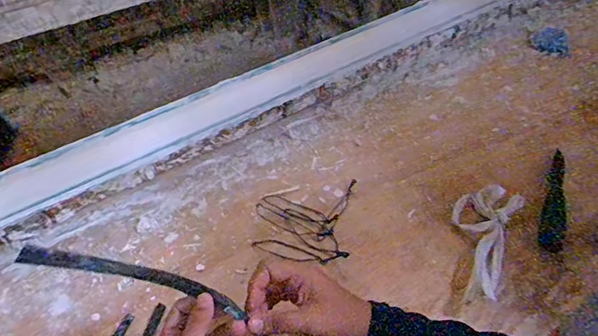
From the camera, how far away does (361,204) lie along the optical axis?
0.585 m

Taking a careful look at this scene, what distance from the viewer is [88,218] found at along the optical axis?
23.45 inches

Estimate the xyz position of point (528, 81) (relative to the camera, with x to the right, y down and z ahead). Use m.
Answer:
(0.433, -0.164, 0.783)

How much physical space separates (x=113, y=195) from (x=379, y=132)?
1.413 ft

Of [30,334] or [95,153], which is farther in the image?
[95,153]

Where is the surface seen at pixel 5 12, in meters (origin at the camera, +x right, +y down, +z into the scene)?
(-0.845, -0.449, 1.194)

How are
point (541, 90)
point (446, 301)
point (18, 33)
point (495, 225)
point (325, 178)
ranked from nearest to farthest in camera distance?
point (446, 301), point (495, 225), point (325, 178), point (541, 90), point (18, 33)

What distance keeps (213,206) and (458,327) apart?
0.353 m

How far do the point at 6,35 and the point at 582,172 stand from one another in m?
1.471

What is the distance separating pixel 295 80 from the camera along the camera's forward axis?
73.4 centimetres

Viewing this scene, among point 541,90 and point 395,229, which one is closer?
point 395,229

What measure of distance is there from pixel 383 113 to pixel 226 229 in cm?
34.9

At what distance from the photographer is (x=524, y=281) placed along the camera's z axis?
1.609 feet

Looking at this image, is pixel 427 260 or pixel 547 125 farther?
pixel 547 125

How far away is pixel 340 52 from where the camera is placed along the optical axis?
0.762 metres

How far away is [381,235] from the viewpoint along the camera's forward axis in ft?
1.804

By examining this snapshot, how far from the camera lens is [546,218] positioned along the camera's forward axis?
538mm

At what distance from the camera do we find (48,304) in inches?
19.76

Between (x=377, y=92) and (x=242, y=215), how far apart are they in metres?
0.353

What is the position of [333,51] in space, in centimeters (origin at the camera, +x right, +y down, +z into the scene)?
(6.2, -21.2, 75.6)

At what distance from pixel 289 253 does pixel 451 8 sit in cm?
66.6

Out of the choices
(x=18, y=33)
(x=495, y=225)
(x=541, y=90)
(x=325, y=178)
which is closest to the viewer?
(x=495, y=225)

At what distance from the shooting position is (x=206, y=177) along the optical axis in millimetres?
637
